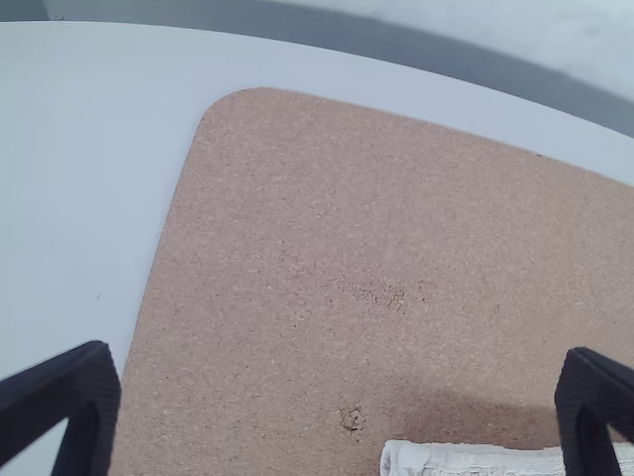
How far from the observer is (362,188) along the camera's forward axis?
0.32 metres

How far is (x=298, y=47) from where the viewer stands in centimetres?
35.7

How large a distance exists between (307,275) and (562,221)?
0.17 meters

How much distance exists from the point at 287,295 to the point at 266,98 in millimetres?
129

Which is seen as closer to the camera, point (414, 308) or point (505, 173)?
point (414, 308)

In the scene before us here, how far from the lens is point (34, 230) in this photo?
282 millimetres

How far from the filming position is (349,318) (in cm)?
28.5

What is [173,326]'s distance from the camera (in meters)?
0.27

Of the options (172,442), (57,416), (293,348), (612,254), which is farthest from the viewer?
(612,254)

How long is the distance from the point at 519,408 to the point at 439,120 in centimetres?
18.9

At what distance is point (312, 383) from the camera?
0.27 metres

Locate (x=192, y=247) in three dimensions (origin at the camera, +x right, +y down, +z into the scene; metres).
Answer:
(-0.081, 0.000, 0.289)

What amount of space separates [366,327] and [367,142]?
0.12 meters

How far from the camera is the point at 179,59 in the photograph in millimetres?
341

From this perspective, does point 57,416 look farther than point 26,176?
No

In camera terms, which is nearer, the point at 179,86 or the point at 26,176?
the point at 26,176

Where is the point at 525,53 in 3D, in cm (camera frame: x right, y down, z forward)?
(24.2, -25.6, 64.1)

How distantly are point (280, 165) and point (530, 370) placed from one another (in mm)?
187

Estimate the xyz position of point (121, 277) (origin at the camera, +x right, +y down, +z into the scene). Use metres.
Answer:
(-0.121, 0.016, 0.279)

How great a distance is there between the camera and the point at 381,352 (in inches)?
11.04

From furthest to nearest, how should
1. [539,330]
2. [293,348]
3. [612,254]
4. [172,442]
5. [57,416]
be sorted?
[612,254] → [539,330] → [293,348] → [172,442] → [57,416]

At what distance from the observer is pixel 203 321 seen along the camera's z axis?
0.27 m

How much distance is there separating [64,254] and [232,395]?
0.419 feet
